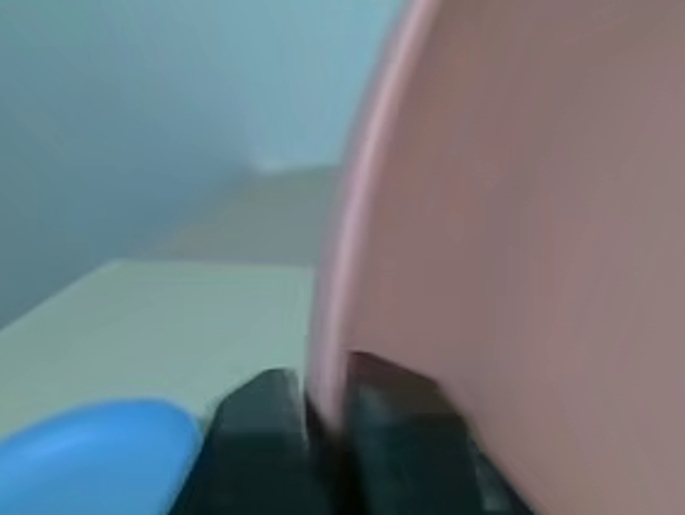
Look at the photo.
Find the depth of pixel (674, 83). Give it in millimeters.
131 mm.
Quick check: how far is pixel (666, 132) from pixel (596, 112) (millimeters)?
13 mm.
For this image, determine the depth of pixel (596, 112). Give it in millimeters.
123 mm.
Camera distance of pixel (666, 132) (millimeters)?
131 mm.
